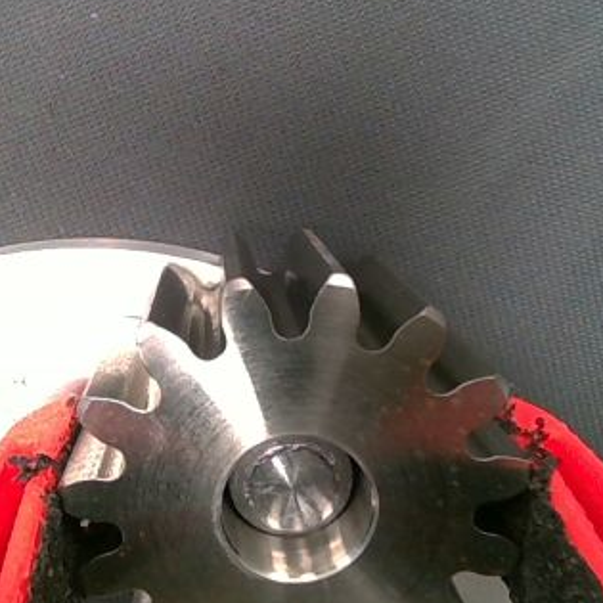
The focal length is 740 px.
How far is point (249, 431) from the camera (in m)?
0.074
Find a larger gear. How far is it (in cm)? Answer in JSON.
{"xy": [255, 383], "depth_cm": 7.4}
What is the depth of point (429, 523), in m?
0.075
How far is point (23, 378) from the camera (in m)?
0.108
